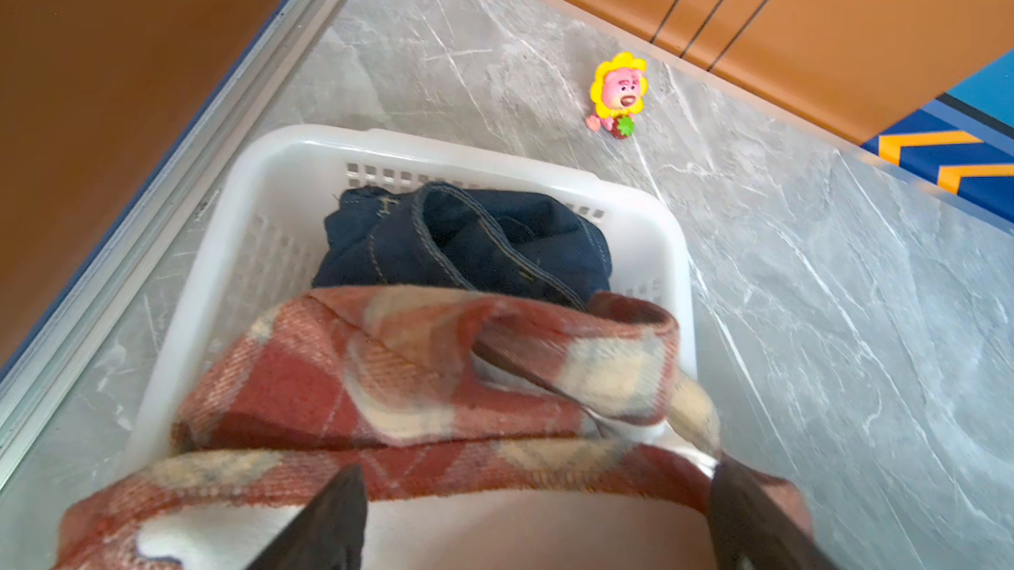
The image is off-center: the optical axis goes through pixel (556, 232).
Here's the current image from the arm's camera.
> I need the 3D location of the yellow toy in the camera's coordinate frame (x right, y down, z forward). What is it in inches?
[2.6, -4.4, 15.4]
